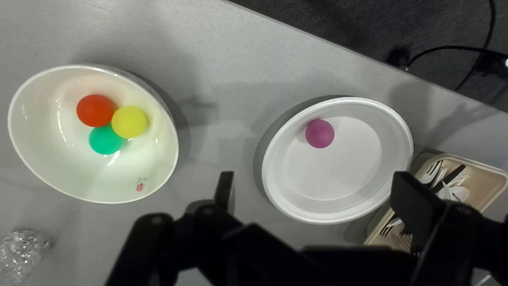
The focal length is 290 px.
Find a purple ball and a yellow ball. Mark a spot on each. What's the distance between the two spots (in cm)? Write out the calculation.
Purple ball: pixel (320, 132), depth ~ 39.7 cm
Yellow ball: pixel (129, 118), depth ~ 35.6 cm
Offset across the image ~ 24.2 cm
Depth offset = 39.7 - 35.6 = 4.1 cm
Total distance = sqrt(offset across the image**2 + depth offset**2) = sqrt(24.2**2 + 4.1**2) = 24.5 cm
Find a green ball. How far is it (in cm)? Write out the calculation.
Position in the image: (106, 142)
Edges: (94, 128), (115, 152)
Size in pixels = sqrt((115 - 94)**2 + (152 - 128)**2) = 32 px
True size ~ 3.8 cm
Depth = focal length * true size / size in pixels = 290 * 3.8 / 32 = 34.4 cm
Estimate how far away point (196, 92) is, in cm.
38.5
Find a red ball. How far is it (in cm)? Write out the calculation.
Position in the image: (96, 108)
Edges: (88, 125), (101, 95)
Size in pixels = sqrt((101 - 88)**2 + (125 - 95)**2) = 33 px
True size ~ 3.8 cm
Depth = focal length * true size / size in pixels = 290 * 3.8 / 33 = 33.4 cm
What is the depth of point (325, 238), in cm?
55.6
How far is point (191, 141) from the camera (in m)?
0.422
